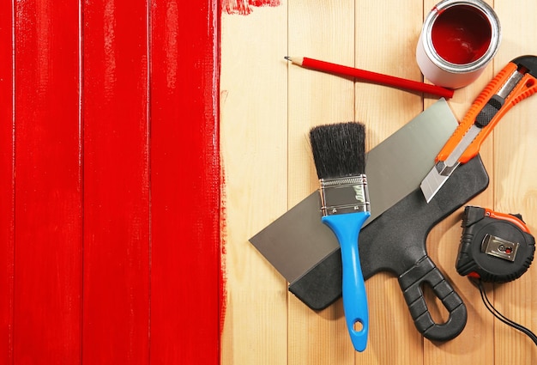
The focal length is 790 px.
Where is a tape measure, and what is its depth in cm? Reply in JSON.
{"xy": [494, 246], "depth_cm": 79.2}
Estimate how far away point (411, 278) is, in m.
0.812
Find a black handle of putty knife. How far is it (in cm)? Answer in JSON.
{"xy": [441, 292], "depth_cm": 80.3}
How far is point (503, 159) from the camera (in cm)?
83.3
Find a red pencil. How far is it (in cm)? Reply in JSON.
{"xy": [371, 76], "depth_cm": 83.2}
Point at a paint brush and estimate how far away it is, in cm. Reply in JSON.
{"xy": [346, 211], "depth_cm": 81.1}
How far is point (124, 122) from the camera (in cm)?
85.3
